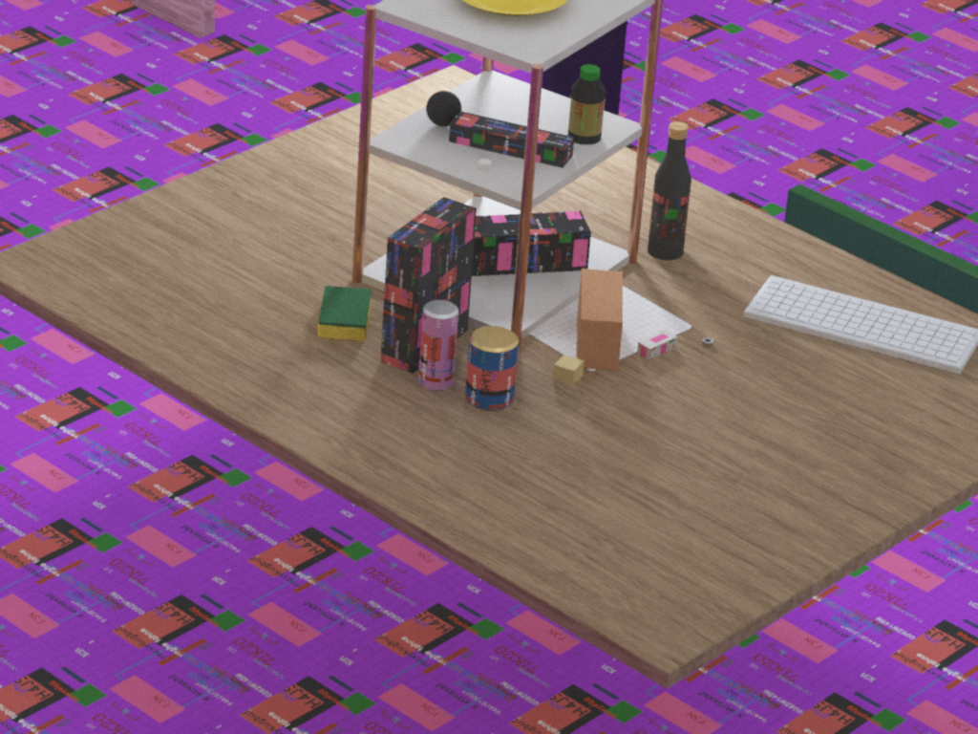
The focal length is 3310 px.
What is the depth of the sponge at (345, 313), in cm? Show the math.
True size: about 7.6 cm
Opposite edges: (320, 311), (368, 315)
Apparent size = sqrt((368 - 320)^2 + (315 - 311)^2) = 48 px
Distance from the camera = focal length * true size / apparent size = 3310 * 7.6 / 48 = 524.1 cm
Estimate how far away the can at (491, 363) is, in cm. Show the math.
True size: about 12.6 cm
Opposite edges: (488, 410), (494, 326)
Apparent size = sqrt((494 - 488)^2 + (410 - 326)^2) = 84 px
Distance from the camera = focal length * true size / apparent size = 3310 * 12.6 / 84 = 496.5 cm
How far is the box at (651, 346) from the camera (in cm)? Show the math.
True size: about 6.7 cm
Opposite edges: (638, 353), (676, 336)
Apparent size = sqrt((676 - 638)^2 + (353 - 336)^2) = 42 px
Distance from the camera = focal length * true size / apparent size = 3310 * 6.7 / 42 = 528.0 cm
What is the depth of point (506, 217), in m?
5.316
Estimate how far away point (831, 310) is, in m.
5.272
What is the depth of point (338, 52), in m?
7.796
